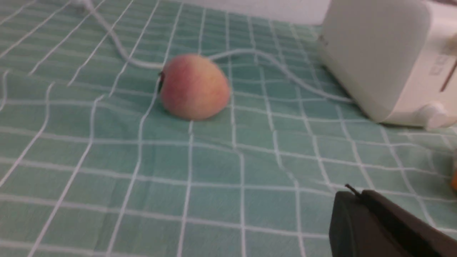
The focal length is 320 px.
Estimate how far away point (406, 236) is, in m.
0.085
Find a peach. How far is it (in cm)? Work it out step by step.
Pixel: (194, 89)
Edges: (161, 87), (229, 87)
Apparent size = 229 - 161 = 68 px
True size ~ 7.2 cm
Depth = focal length * true size / apparent size = 320 * 7.2 / 68 = 33.9 cm
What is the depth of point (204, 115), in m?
0.343
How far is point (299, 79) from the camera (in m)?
0.482
